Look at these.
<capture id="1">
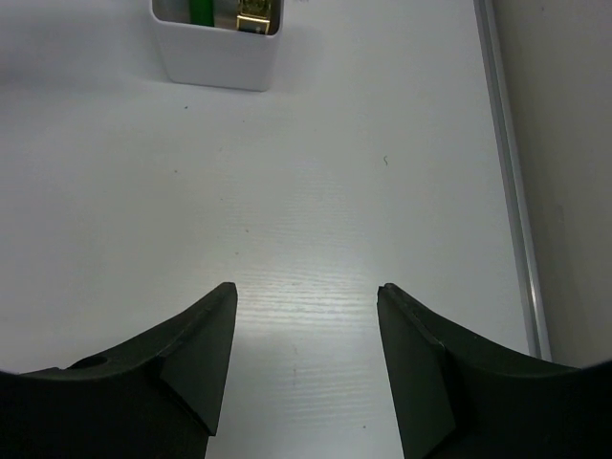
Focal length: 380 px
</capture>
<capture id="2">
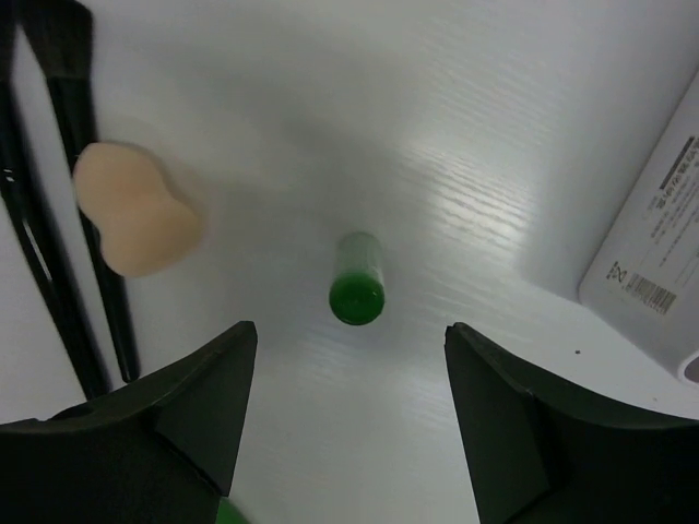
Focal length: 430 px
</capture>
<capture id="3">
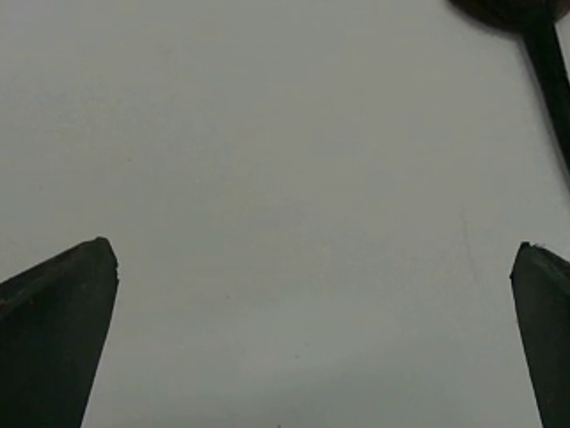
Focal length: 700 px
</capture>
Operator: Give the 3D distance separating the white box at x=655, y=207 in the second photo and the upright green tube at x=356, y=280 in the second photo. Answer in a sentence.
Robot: The real-world distance between the white box at x=655, y=207 in the second photo and the upright green tube at x=356, y=280 in the second photo is approximately 12.8 centimeters.
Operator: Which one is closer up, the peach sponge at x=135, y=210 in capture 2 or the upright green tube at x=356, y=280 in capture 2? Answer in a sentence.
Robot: From the camera's viewpoint, the closer of the peach sponge at x=135, y=210 in capture 2 and the upright green tube at x=356, y=280 in capture 2 is the upright green tube.
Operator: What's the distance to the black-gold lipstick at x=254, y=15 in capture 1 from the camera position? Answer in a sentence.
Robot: The black-gold lipstick at x=254, y=15 in capture 1 appears at a camera distance of 26.1 centimeters.
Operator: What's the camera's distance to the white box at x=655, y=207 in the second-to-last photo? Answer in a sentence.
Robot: The distance between the lens and the white box at x=655, y=207 in the second-to-last photo is 16.9 centimeters.
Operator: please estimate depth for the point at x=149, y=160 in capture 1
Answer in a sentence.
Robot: Seen from the camera, the point at x=149, y=160 in capture 1 lies at a depth of 30.6 centimeters.
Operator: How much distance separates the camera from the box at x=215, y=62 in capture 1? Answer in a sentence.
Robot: Looking through the camera, the box at x=215, y=62 in capture 1 is about 30.4 centimeters away.
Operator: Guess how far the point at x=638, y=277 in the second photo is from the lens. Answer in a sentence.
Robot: The point at x=638, y=277 in the second photo sits 16.4 centimeters from the camera.
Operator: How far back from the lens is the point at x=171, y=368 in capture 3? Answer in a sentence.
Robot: The camera is separated from the point at x=171, y=368 in capture 3 by 36.4 centimeters.
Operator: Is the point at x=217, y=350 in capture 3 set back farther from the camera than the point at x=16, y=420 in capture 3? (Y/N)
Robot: Y
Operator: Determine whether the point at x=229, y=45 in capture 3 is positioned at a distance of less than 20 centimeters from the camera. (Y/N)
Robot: N
